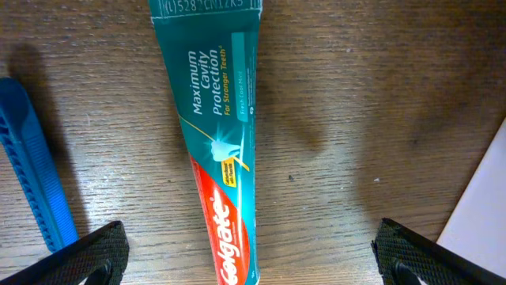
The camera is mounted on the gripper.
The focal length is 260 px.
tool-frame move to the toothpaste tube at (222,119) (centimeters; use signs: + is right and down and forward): [-0.9, -4.2, 0.8]
